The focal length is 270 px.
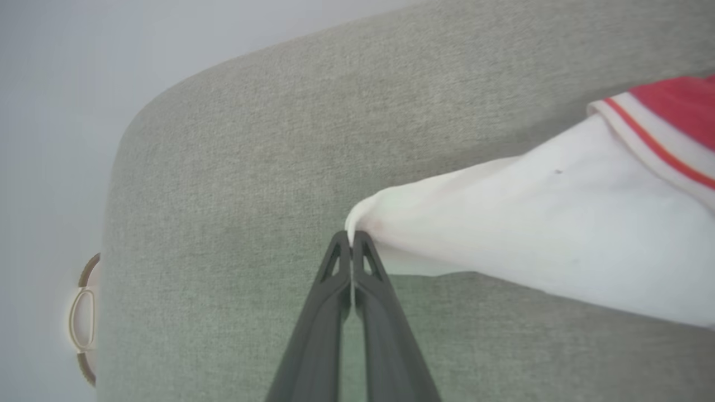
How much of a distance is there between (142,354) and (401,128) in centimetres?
22.5

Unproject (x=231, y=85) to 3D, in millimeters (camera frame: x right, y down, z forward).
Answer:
(-96, -97, 204)

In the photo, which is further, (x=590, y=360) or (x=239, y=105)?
(x=239, y=105)

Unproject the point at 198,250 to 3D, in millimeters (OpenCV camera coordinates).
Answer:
(-105, 25, 178)

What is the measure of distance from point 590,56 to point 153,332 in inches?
12.42

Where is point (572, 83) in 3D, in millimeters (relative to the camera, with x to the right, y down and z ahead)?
(116, -70, 143)

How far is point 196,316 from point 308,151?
126mm

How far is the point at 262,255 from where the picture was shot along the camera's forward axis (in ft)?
0.534

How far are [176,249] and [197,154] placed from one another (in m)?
0.069

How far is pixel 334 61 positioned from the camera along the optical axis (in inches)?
7.26

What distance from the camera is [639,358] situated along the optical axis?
109mm

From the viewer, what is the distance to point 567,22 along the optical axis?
0.153 metres

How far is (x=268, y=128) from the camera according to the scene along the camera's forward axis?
0.602 feet

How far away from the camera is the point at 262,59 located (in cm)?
20.4

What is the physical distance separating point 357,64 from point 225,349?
19.7cm

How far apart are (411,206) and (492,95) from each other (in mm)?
88

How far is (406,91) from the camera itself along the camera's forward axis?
0.541 feet

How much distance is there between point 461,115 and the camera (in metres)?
0.153

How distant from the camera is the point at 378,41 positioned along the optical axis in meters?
0.180

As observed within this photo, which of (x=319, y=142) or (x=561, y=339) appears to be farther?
(x=319, y=142)

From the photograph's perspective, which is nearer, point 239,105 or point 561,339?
point 561,339
